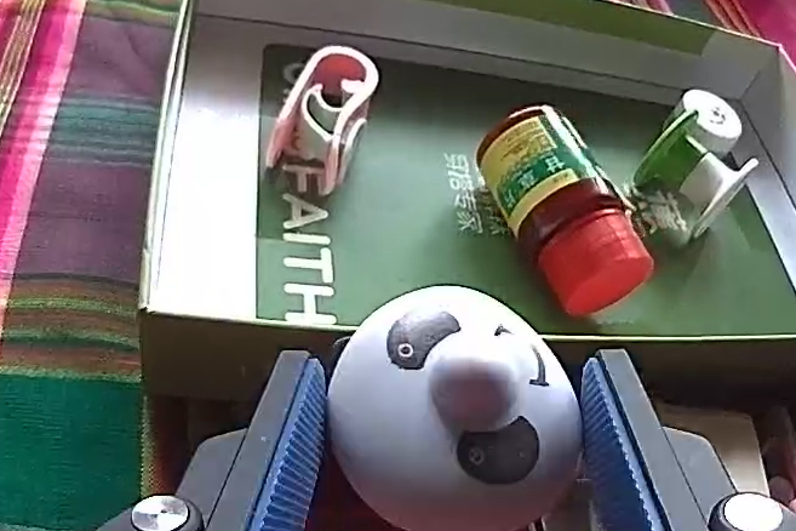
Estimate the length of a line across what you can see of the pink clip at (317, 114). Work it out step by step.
Actual size ~ 2.3 cm
Edges: (284, 101), (358, 132)
Apparent size = sqrt((358 - 284)**2 + (132 - 101)**2) = 80 px
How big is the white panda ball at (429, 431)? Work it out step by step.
Actual size ~ 3.8 cm
Edges: (350, 482), (551, 354)
Apparent size = sqrt((551 - 350)**2 + (482 - 354)**2) = 238 px
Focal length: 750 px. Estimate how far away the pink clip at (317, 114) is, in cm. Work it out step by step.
Depth = focal length * actual size / apparent size = 750 * 2.3 / 80 = 21.6 cm
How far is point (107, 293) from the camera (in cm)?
17.0
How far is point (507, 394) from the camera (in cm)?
10.5
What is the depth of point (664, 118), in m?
0.29
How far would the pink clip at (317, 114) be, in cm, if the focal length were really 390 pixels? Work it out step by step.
Depth = focal length * actual size / apparent size = 390 * 2.3 / 80 = 11.2 cm
